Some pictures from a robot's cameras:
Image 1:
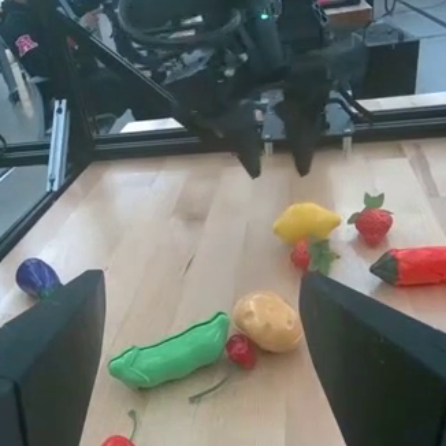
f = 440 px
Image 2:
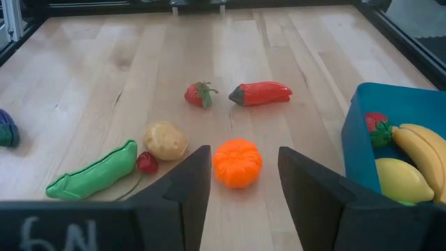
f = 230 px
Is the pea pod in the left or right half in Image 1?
left
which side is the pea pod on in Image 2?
left
